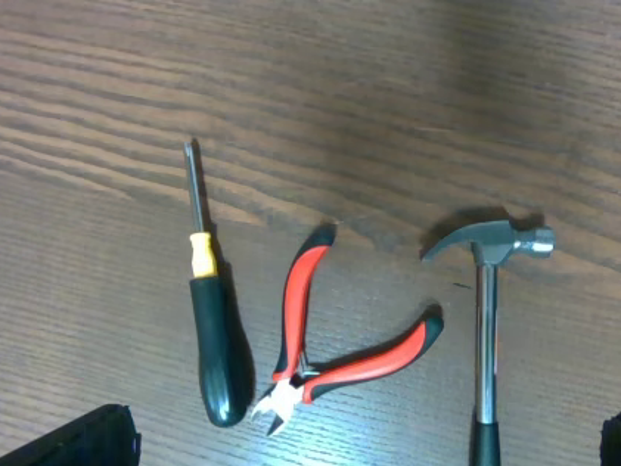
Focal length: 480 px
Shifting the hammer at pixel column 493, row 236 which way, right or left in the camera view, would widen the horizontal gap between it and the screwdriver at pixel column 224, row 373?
Right.
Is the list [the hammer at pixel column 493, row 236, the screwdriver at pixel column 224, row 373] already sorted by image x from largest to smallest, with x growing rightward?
Yes.
